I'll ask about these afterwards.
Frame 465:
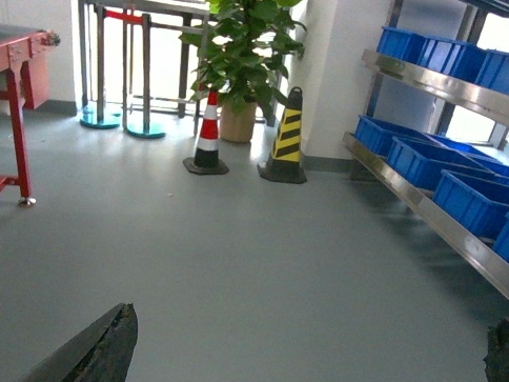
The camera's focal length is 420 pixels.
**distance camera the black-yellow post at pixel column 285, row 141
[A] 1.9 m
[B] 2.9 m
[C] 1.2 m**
[B] 2.9 m

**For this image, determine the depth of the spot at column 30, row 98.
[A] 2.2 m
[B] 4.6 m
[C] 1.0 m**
[A] 2.2 m

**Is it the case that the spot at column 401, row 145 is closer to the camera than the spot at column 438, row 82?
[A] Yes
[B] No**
[B] No

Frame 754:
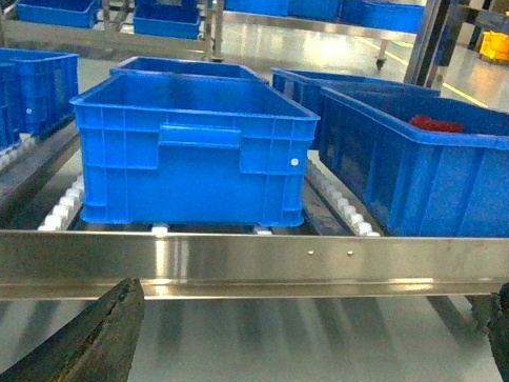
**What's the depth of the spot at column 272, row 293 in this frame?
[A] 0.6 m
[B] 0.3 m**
[A] 0.6 m

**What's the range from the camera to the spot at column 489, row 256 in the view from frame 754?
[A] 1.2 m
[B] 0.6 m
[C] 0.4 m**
[B] 0.6 m

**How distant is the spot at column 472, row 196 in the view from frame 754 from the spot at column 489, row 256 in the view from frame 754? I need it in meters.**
0.1 m

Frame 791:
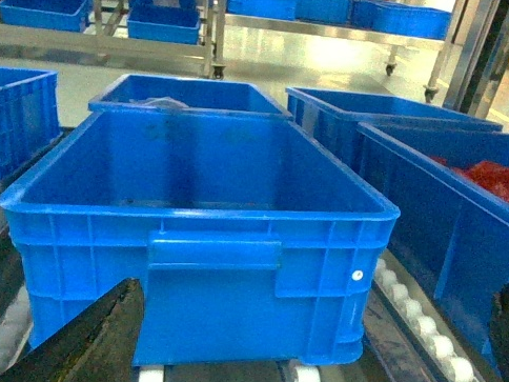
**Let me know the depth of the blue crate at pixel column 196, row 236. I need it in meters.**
0.3 m

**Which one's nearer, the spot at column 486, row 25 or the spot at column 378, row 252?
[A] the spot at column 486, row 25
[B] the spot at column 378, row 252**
[B] the spot at column 378, row 252

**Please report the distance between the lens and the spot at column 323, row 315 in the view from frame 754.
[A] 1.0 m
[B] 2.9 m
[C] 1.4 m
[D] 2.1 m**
[A] 1.0 m

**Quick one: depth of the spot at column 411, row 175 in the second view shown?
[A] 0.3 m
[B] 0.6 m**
[B] 0.6 m

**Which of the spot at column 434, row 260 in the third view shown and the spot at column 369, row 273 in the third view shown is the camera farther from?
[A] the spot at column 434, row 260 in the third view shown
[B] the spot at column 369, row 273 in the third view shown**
[A] the spot at column 434, row 260 in the third view shown

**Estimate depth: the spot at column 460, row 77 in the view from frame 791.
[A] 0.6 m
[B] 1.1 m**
[B] 1.1 m

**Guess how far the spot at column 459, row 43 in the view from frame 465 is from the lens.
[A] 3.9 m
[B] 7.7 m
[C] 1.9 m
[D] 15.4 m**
[C] 1.9 m

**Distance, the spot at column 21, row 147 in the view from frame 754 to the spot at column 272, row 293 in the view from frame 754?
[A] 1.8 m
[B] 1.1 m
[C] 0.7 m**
[C] 0.7 m

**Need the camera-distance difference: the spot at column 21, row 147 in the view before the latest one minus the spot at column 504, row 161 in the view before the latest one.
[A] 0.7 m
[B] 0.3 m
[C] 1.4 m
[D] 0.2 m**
[B] 0.3 m

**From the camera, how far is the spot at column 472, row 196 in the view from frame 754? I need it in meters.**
0.6 m

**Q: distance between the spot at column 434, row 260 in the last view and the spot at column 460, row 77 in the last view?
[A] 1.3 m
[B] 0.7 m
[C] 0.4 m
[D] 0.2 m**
[B] 0.7 m

